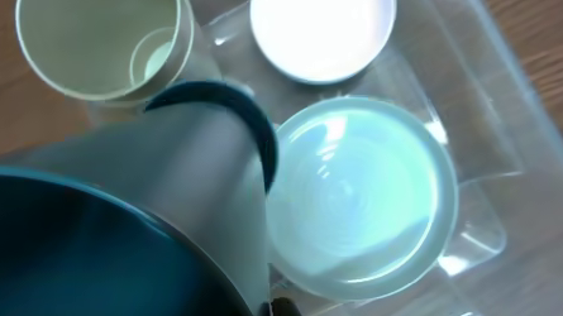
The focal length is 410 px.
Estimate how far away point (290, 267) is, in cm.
40.0
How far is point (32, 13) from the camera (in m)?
0.227
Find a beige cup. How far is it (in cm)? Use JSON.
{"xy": [96, 17], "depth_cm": 28.2}
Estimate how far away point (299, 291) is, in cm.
41.7
